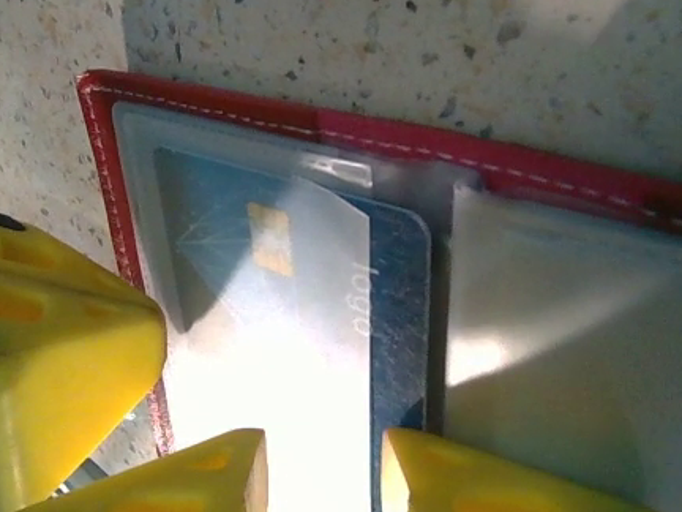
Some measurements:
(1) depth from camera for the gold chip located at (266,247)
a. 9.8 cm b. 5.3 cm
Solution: a
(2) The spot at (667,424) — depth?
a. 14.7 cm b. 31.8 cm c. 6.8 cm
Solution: c
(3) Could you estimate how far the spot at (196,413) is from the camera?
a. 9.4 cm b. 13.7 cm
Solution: b
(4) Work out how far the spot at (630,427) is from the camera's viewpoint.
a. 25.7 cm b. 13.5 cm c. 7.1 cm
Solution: c
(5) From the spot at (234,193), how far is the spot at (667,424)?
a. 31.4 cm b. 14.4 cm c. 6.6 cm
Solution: c
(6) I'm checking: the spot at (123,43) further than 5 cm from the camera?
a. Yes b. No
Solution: a
